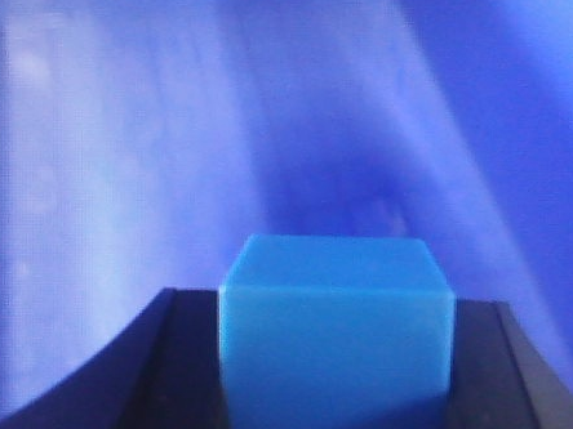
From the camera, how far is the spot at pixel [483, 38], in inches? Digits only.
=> 13.3
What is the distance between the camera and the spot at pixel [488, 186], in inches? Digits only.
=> 14.0
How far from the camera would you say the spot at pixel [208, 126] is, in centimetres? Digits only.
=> 38.9
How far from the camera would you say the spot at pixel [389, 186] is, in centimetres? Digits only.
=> 36.6
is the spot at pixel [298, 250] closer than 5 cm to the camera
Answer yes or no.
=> no
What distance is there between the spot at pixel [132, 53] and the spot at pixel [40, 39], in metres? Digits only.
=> 0.060
